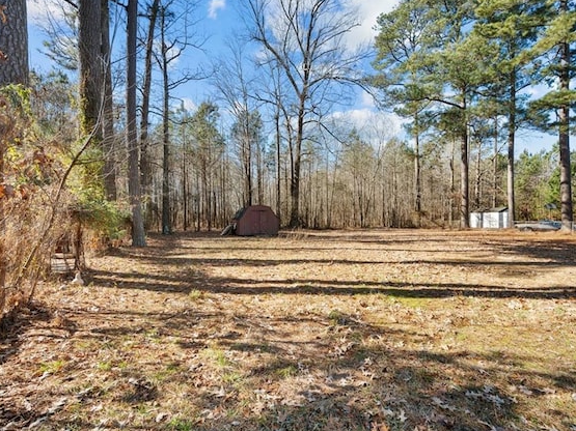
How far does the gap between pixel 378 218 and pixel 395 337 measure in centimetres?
2494

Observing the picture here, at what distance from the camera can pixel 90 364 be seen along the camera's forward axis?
8.37 ft

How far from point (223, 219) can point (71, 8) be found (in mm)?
15187

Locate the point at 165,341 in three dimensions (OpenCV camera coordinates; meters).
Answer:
(-1.12, 1.16, 3.02)

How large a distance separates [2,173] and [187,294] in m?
2.46

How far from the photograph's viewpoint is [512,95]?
13.4 meters

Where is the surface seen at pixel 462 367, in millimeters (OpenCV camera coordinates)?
(1397, 1216, 2503)

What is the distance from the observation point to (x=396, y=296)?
4.39 metres

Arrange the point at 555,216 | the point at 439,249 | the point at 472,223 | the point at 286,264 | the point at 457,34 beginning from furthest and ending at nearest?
the point at 555,216 → the point at 472,223 → the point at 457,34 → the point at 439,249 → the point at 286,264

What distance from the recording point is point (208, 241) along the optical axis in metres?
12.2

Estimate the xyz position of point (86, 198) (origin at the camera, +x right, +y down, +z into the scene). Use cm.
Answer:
(-324, -28, 537)

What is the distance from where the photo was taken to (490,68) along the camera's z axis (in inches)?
486

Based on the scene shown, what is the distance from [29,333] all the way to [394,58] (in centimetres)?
1987

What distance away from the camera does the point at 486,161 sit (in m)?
27.1

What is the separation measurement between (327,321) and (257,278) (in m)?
2.23

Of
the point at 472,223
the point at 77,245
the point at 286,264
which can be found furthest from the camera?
the point at 472,223

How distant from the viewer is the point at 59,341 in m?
2.90

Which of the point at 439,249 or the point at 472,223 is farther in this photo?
the point at 472,223

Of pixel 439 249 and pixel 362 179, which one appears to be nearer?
pixel 439 249

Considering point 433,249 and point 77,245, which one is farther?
point 433,249

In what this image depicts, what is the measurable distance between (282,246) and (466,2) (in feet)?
48.4

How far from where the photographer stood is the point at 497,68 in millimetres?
12111

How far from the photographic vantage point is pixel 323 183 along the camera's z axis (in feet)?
87.8
